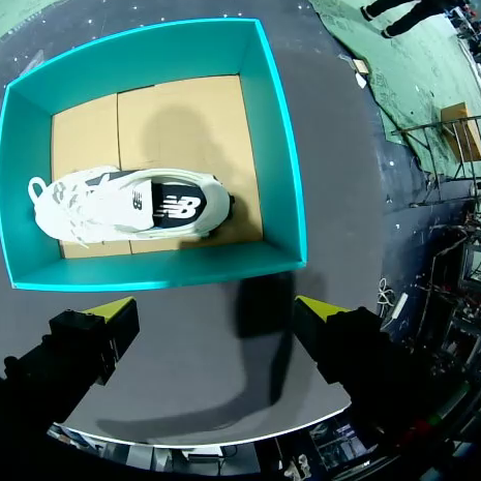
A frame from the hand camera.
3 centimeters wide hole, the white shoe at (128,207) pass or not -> No
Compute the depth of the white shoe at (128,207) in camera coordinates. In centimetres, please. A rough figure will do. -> 23 centimeters
